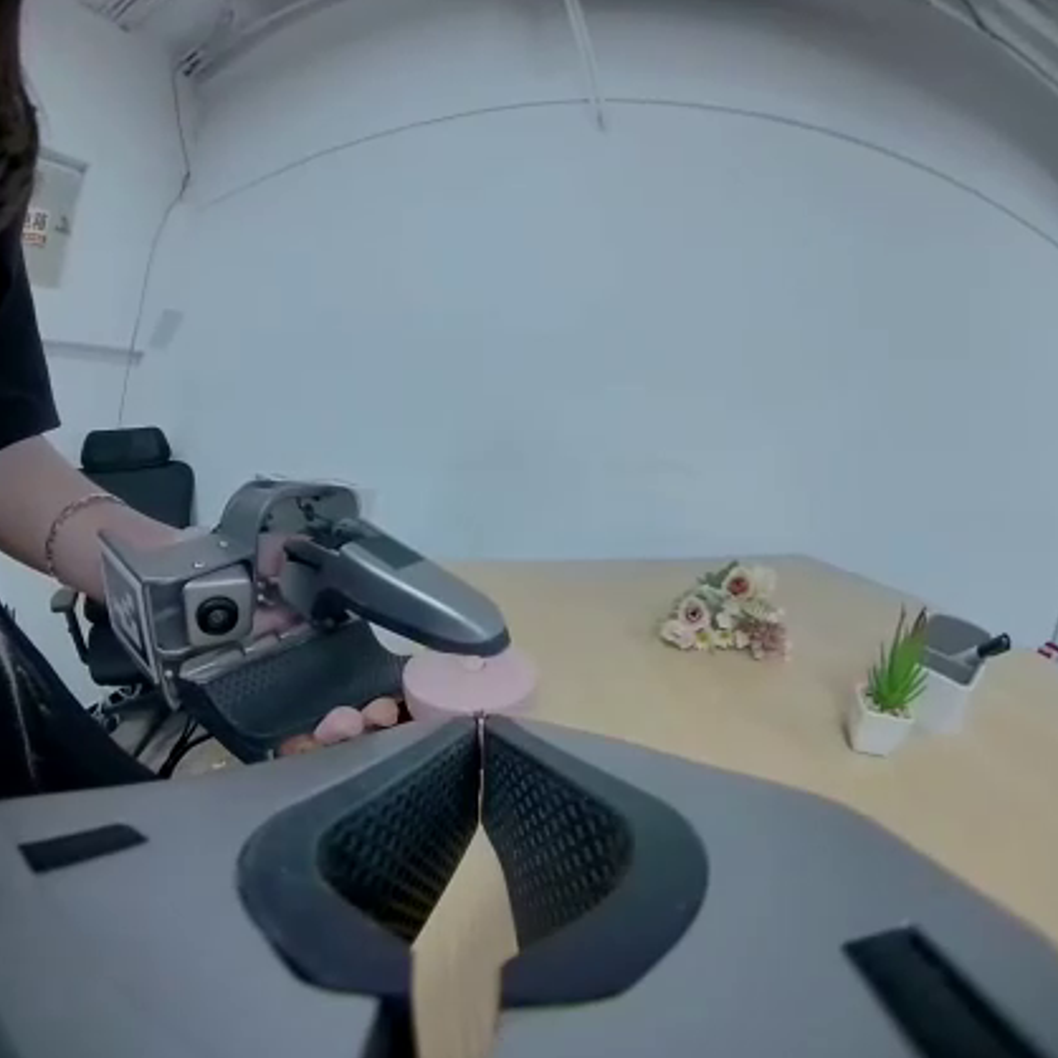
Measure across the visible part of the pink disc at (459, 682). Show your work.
Real size: about 4.8 cm
Endpoints: (403, 687), (534, 677)
Size in the image = sqrt((534 - 403)^2 + (687 - 677)^2) = 131 px
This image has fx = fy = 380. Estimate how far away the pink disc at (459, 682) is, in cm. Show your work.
Depth = focal length * real size / size in the image = 380 * 4.8 / 131 = 13.9 cm
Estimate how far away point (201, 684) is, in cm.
13.3
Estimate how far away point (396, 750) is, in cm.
8.9
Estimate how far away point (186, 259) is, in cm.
121.5
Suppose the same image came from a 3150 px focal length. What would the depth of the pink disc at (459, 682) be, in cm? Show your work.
Depth = focal length * real size / size in the image = 3150 * 4.8 / 131 = 115.4 cm
